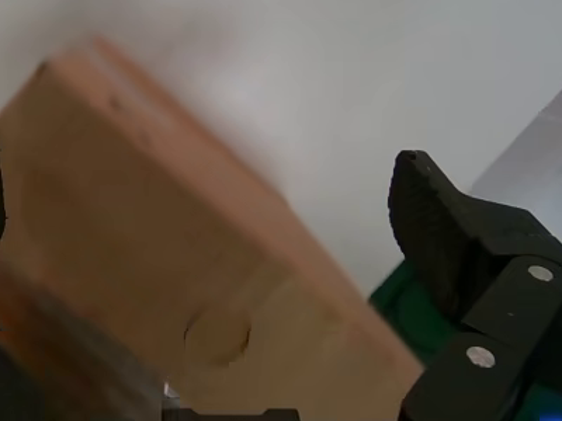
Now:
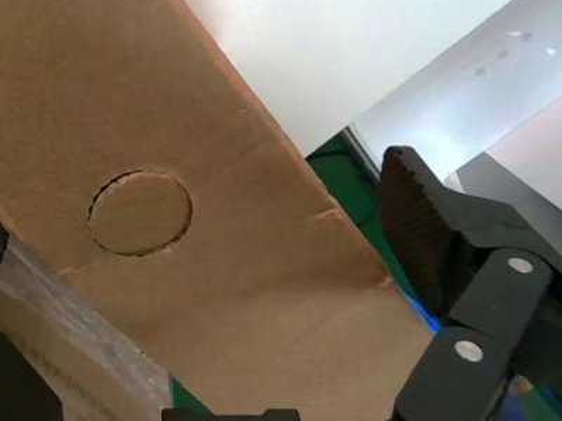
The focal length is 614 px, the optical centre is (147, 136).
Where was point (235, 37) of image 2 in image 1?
[297, 186]
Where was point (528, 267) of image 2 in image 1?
on the gripper
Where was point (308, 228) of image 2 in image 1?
[329, 330]
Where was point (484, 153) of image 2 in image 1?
out of view
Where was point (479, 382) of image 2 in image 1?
on the gripper
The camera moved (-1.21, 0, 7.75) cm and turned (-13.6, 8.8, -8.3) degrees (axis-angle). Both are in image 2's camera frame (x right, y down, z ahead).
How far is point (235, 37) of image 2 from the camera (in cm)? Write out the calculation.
In image 1: (297, 186)
Lens distortion: small
Corrected for the turn = (297, 186) rotated by (13.6, -8.8, 8.3) degrees = (202, 54)
Parallax in x = 202 - 235 = -33 px
Pixels from centre = 202 - 147 = 55 px
Depth = (focal length * move right - pixels from centre * move ahead) / parallax = (614 * (-1.21) - 55 * 7.75) / (-33) = (-742.94 - 426.25) / (-33) = -1169.19 / (-33) = 35.4 cm
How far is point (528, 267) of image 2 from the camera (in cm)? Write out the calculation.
In image 1: it moves with the camera, so can't triangulate
Estimated depth ~ 10.6 cm
